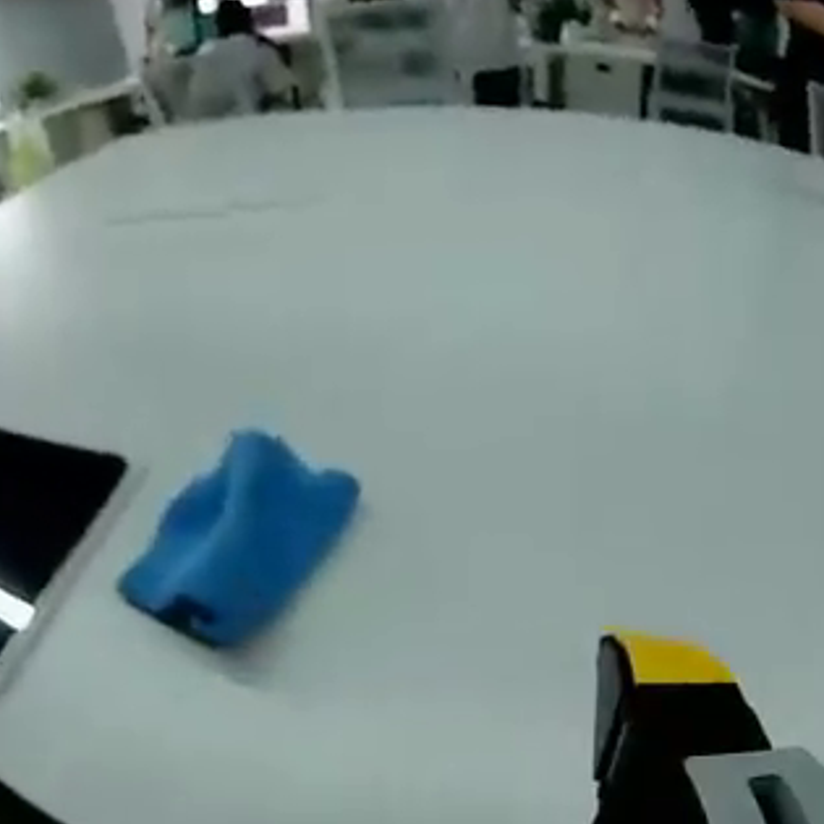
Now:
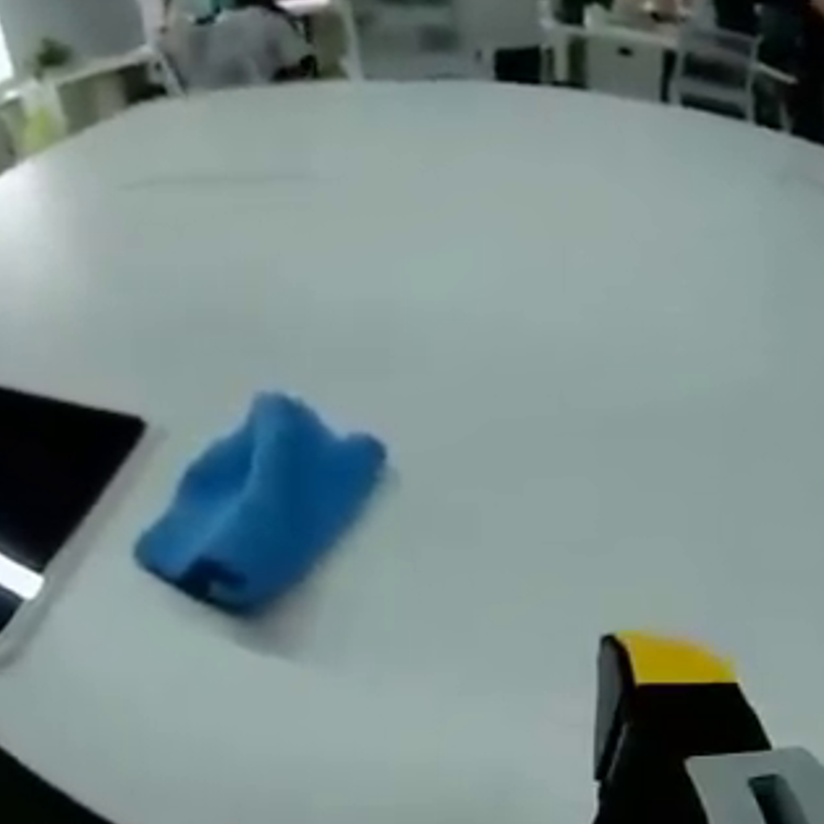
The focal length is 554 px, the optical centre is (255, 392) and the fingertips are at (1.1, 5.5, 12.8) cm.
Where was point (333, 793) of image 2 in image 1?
[314, 814]
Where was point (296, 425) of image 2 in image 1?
[273, 463]
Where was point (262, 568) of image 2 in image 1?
[240, 604]
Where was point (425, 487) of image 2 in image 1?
[401, 517]
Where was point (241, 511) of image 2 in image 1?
[219, 548]
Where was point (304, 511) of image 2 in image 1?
[281, 547]
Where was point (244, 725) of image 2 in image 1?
[227, 752]
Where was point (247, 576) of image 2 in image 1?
[225, 612]
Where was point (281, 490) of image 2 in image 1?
[258, 527]
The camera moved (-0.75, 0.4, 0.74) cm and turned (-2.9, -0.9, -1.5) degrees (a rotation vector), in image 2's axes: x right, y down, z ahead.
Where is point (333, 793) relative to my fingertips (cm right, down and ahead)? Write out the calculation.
In image 1: (314, 814)
Lens distortion: too large to triangulate
Depth ~ 15.3 cm
Right of the camera ~ 2.7 cm
Down from the camera ~ 13.9 cm
Offset = (right, down, depth) - fingertips = (2.7, 13.9, 15.3) - (1.1, 5.5, 12.8) = (1.6, 8.4, 2.5) cm
Between the fingers? no
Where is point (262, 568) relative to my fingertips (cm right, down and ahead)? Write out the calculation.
In image 1: (240, 604)
Lens distortion: too large to triangulate
Depth ~ 19.5 cm
Right of the camera ~ 0.3 cm
Down from the camera ~ 6.5 cm
Offset = (right, down, depth) - fingertips = (0.3, 6.5, 19.5) - (1.1, 5.5, 12.8) = (-0.8, 1.0, 6.7) cm
Between the fingers? no
